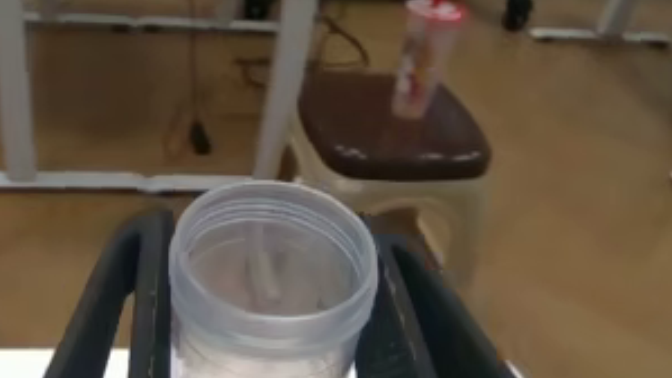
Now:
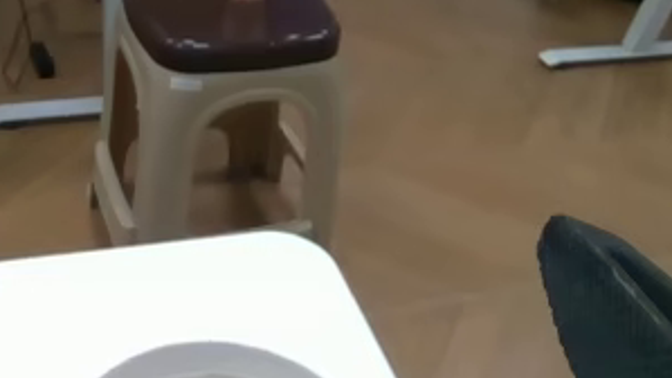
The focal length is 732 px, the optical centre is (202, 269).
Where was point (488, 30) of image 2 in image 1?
[622, 145]
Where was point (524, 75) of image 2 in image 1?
[654, 193]
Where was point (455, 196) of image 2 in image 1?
[577, 305]
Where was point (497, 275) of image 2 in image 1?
out of view
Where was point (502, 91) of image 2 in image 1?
[631, 206]
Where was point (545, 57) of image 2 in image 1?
out of view
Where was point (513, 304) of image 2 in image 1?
out of view
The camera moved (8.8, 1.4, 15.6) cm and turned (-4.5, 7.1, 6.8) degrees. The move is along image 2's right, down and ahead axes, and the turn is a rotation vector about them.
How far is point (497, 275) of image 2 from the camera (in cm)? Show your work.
In image 1: out of view, so can't triangulate
Depth ≈ 137.3 cm
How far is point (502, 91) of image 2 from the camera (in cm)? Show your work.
In image 1: (631, 206)
Lens distortion: small
Corrected for the turn = (631, 206) rotated by (4.5, -7.1, -6.8) degrees = (508, 110)
Disparity in y = 110 − 91 = 19 px
Pixels from centre = 110 − 269 = -159 px
Depth = (focal length × move down − pixels from centre × move ahead) ÷ disparity = (732 × 1.4 − (-159) × 15.6) ÷ 19 = (1024.8 − (-2480.4)) ÷ 19 = 3505.2 ÷ 19 = 184.5 cm
